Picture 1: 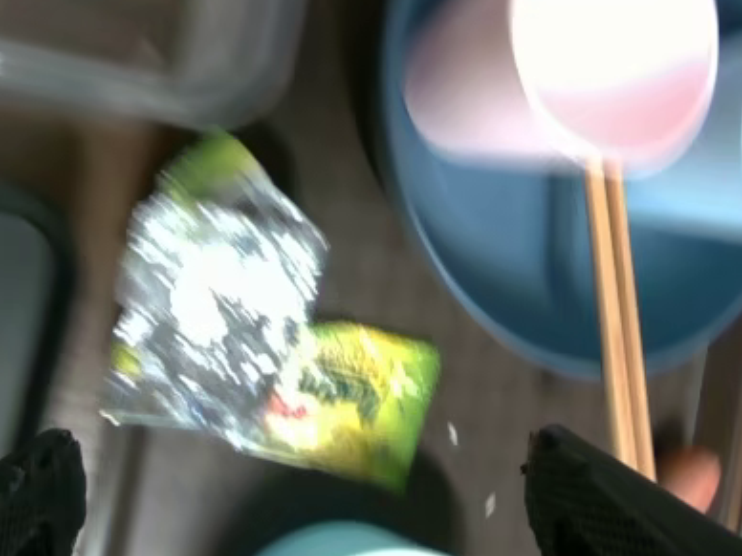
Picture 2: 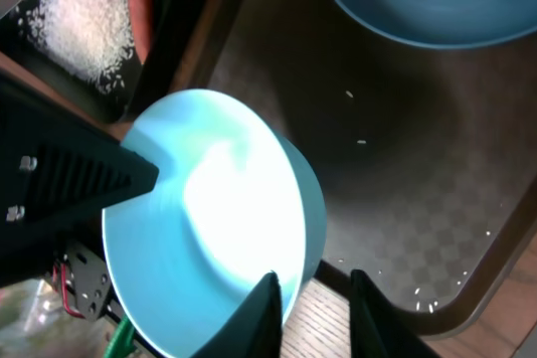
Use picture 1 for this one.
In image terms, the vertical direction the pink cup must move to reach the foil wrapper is down.
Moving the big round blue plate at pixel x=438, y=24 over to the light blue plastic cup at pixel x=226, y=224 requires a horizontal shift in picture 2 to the left.
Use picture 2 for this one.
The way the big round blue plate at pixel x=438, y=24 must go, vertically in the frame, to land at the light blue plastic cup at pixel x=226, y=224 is down.
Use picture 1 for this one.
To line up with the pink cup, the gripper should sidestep right.
